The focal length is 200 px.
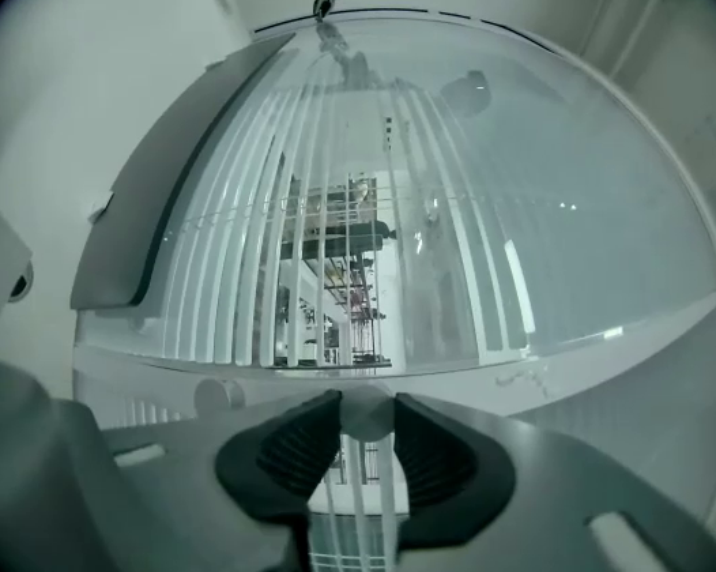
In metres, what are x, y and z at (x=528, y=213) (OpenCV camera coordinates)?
(0.184, -0.081, 0.176)

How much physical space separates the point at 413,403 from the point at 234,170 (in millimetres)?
284

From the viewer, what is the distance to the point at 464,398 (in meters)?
0.103

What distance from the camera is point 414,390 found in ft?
0.352

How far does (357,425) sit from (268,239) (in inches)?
6.47

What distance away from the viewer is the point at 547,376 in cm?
10.0

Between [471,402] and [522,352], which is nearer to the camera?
[471,402]

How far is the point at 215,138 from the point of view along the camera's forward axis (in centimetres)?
19.4

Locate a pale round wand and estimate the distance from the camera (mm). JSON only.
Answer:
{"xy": [368, 413], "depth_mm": 106}

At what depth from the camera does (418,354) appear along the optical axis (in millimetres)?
139

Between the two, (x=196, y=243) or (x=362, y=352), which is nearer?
(x=362, y=352)

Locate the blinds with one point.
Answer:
(340, 217)

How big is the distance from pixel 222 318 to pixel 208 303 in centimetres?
2.1

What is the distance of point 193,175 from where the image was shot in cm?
17.3

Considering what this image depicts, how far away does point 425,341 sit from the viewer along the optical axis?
143mm

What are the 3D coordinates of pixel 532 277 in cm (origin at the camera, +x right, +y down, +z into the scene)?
(15.9, -0.9, 15.2)

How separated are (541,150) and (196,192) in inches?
18.21

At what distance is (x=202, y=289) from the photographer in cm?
16.4
